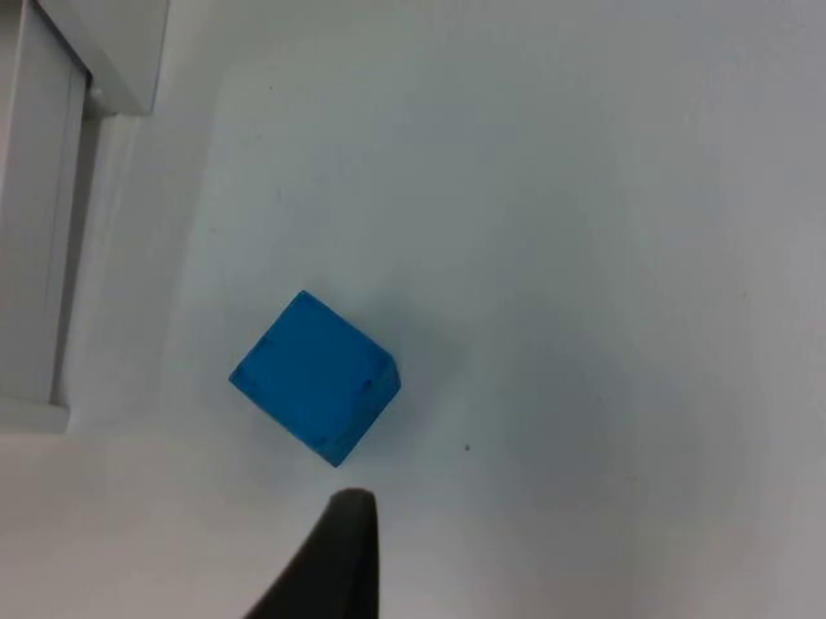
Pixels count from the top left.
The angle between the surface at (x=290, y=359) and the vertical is 89°.
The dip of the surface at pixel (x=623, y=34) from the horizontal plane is 0°.
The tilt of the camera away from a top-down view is 21°.
